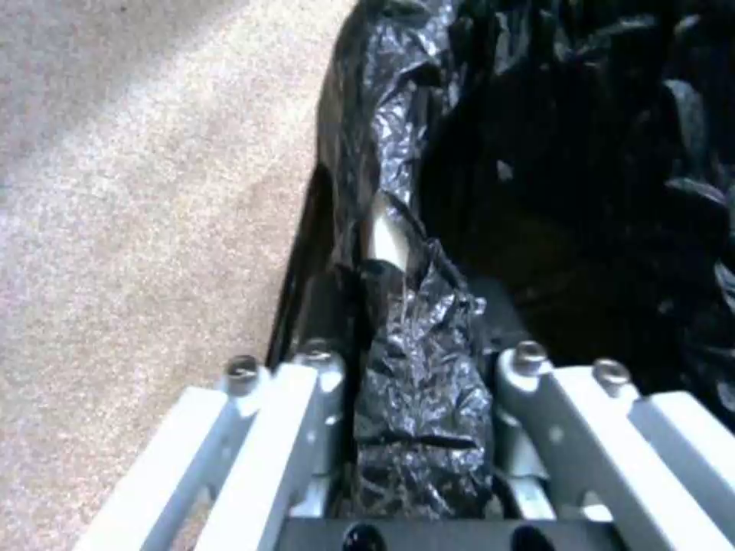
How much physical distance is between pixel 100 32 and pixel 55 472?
1.004 ft

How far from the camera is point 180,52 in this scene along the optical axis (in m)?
0.376

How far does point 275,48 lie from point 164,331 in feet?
0.805

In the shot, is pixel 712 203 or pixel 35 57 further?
pixel 35 57

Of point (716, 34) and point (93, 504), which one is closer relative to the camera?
point (716, 34)

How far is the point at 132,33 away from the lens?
1.226ft

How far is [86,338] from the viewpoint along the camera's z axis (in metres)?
0.291

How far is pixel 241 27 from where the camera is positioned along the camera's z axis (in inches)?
15.71

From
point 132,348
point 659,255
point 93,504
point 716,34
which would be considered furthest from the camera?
point 132,348

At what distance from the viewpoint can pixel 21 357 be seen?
279 millimetres

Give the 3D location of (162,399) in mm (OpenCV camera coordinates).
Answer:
(-160, 73, 291)

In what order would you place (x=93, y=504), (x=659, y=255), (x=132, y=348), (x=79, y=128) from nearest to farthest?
(x=659, y=255)
(x=93, y=504)
(x=132, y=348)
(x=79, y=128)

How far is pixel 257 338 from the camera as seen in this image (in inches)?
12.63

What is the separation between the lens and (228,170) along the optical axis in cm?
35.2

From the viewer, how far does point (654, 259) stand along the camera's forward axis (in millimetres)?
206

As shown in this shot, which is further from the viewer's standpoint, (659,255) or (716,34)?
(659,255)

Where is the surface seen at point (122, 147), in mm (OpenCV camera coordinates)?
(-221, -87, 337)

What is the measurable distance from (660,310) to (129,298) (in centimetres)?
37.4

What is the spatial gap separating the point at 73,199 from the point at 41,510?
0.182 metres

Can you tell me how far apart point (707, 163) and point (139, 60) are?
0.445 metres

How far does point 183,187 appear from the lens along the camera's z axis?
0.338 metres

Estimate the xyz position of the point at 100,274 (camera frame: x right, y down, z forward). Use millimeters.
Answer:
(-219, -1, 306)

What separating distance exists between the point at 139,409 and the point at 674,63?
1.216ft
